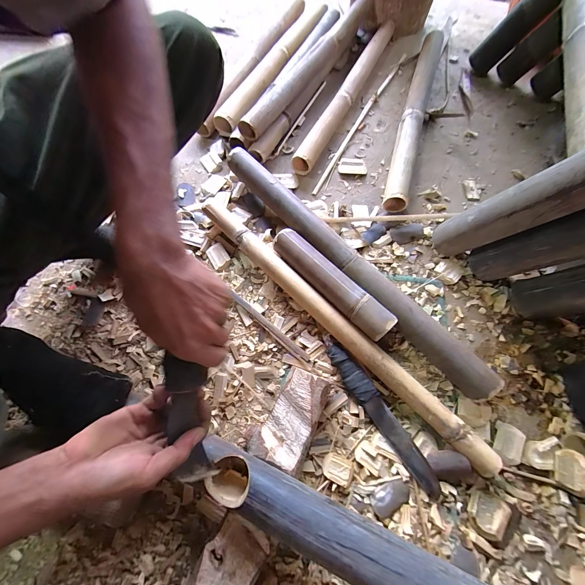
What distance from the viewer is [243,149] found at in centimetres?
60.0

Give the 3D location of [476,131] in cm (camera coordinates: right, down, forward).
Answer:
(45.9, -40.3, 68.5)

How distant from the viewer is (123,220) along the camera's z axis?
232 mm

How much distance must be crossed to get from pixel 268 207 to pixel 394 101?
494 mm

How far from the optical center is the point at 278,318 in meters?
0.512

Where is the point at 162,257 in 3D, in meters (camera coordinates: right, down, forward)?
(-0.115, -0.031, 0.242)

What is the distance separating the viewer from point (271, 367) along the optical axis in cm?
48.2

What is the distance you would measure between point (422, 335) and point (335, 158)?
0.465 metres

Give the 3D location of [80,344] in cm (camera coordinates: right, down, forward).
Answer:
(-38.7, 9.4, 50.1)

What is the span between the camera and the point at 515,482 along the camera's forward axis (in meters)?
0.412

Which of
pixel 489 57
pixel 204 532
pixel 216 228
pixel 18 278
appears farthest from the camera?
pixel 489 57

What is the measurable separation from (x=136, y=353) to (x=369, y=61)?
0.951 meters

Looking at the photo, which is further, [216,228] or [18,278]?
[216,228]

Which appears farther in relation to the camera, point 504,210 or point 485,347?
point 485,347

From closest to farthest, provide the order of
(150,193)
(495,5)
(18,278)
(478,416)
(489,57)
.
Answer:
(150,193) → (18,278) → (478,416) → (489,57) → (495,5)

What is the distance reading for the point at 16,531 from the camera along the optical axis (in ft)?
0.762

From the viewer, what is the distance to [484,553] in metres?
0.379

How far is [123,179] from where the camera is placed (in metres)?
0.230

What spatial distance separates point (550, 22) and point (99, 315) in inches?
46.77

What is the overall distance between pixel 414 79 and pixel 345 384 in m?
0.821

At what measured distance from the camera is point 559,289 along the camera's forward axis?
1.410 ft

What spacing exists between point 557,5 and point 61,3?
3.181ft
